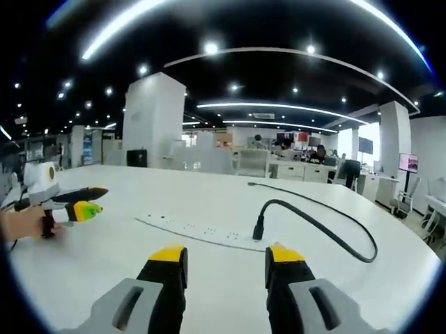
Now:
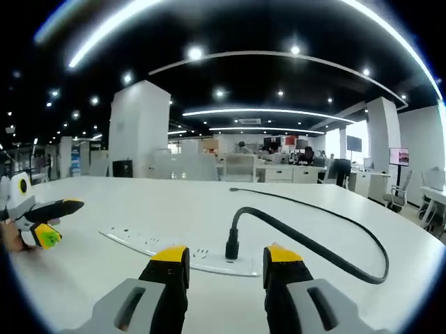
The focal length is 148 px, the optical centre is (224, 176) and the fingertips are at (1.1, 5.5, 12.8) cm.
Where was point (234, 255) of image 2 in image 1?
[259, 236]
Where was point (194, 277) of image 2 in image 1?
[219, 256]
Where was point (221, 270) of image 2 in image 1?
[249, 248]
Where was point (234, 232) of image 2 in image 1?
[261, 218]
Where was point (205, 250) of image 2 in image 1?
[235, 233]
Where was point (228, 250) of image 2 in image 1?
[256, 232]
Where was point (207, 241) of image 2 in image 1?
[234, 227]
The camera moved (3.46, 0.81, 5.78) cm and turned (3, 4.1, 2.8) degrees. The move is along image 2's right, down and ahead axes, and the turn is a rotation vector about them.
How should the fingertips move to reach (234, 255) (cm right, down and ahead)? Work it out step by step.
Same point in image 1: (259, 236)
Lens distortion: too large to triangulate
Depth by eye: about 17.0 cm
Right of the camera: about 1.2 cm
Down from the camera: about 10.1 cm
From the fingertips = (right, down, depth) - fingertips = (1.2, 10.1, 17.0) - (1.1, 5.5, 12.8) = (0.1, 4.6, 4.2) cm
Between the fingers? no
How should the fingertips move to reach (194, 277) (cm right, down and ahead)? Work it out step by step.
Same point in image 1: (219, 256)
Lens distortion: too large to triangulate
Depth by eye: about 13.9 cm
Right of the camera: about -3.5 cm
Down from the camera: about 11.8 cm
From the fingertips = (right, down, depth) - fingertips = (-3.5, 11.8, 13.9) - (1.1, 5.5, 12.8) = (-4.6, 6.3, 1.1) cm
Between the fingers? no
